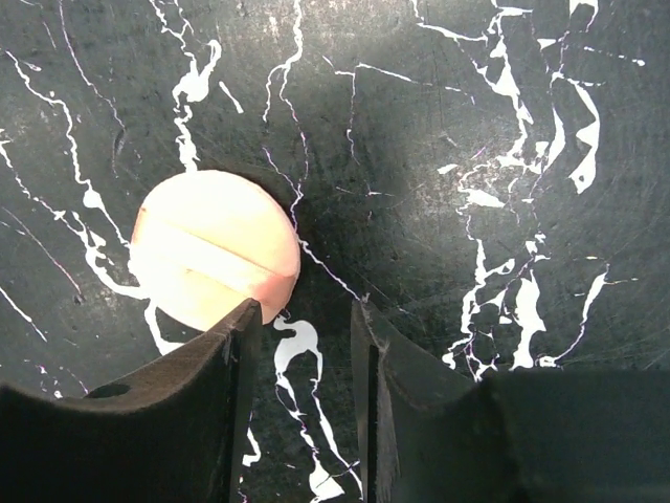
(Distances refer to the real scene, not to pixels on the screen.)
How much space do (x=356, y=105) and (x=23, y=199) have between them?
0.12m

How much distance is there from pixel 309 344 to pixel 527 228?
3.57 inches

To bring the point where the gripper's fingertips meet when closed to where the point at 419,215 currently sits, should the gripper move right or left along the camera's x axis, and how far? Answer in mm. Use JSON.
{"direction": "right", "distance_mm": 39}

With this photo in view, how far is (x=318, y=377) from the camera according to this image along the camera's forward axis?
0.18 metres

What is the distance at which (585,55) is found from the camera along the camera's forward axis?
13.8 cm

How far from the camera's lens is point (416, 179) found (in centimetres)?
15.3

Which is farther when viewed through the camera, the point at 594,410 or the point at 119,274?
the point at 119,274

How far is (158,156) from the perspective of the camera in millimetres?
154

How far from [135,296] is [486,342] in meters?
0.14

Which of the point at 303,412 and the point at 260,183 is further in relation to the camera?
the point at 303,412

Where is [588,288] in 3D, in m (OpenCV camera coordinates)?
(0.092, 0.013, 0.164)

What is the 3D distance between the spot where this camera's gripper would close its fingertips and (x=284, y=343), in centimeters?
3.5

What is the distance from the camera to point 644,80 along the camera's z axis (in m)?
0.14

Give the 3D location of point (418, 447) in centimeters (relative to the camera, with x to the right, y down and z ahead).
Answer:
(1.0, 2.3, 5.3)

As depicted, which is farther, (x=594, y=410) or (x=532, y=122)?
(x=532, y=122)

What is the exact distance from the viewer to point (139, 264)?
0.16 meters

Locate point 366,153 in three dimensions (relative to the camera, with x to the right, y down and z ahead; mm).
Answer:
(11, -32, 151)

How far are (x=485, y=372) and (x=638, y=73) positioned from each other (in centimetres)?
11.4

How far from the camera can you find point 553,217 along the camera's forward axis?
0.16m

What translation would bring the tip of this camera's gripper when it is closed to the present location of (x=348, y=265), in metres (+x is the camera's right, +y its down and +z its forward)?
(0.015, -0.014, 0.017)

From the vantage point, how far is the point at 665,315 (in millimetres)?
167

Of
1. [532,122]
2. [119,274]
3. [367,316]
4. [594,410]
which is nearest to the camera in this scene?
[594,410]

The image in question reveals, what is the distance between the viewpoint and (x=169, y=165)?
0.510 ft

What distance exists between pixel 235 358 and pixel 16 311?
127 millimetres

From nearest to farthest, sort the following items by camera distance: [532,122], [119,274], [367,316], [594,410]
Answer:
1. [594,410]
2. [367,316]
3. [532,122]
4. [119,274]

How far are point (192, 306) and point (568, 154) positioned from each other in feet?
0.45

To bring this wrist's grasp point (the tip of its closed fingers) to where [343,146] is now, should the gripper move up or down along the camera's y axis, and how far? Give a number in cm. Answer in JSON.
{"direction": "up", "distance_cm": 5.4}
